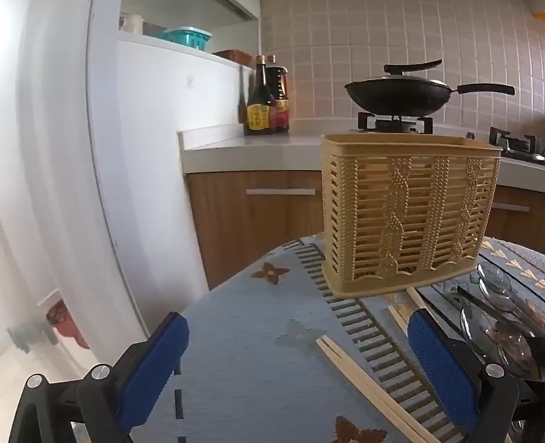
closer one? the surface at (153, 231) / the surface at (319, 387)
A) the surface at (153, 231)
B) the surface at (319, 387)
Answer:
B
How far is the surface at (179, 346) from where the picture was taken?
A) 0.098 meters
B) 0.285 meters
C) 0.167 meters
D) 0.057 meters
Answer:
A
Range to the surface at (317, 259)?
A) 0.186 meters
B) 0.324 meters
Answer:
B
